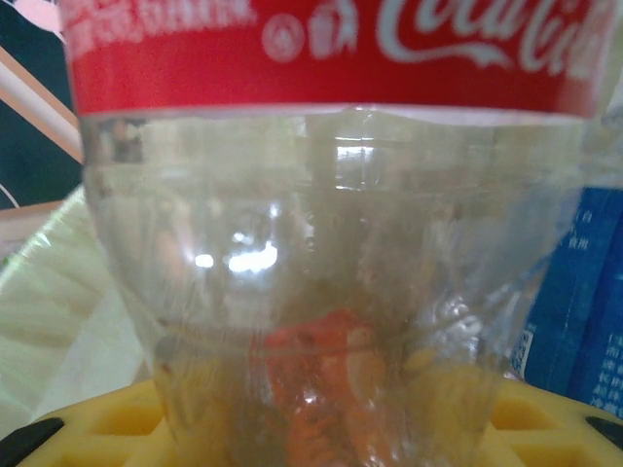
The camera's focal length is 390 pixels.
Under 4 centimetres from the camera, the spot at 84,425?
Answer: No.
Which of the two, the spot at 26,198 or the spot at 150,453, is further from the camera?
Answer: spot at 26,198
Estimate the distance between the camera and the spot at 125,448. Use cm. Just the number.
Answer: 5.7
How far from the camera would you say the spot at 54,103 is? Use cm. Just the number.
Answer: 29.0
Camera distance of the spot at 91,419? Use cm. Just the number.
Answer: 6.6
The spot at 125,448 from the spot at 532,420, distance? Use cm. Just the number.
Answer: 6.9
